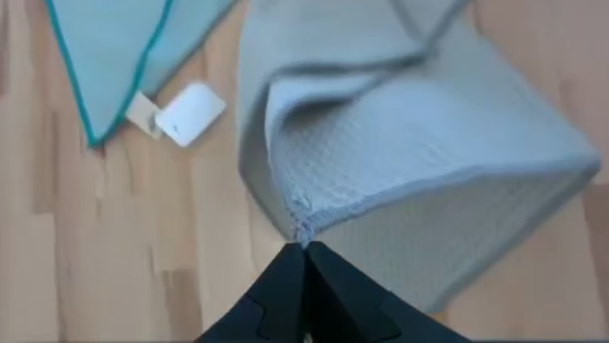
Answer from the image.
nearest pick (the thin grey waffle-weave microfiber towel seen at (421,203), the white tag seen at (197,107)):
thin grey waffle-weave microfiber towel
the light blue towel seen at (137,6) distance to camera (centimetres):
35.2
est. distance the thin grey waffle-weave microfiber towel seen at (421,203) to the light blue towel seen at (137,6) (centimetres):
28.2
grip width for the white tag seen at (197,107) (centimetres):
4.9
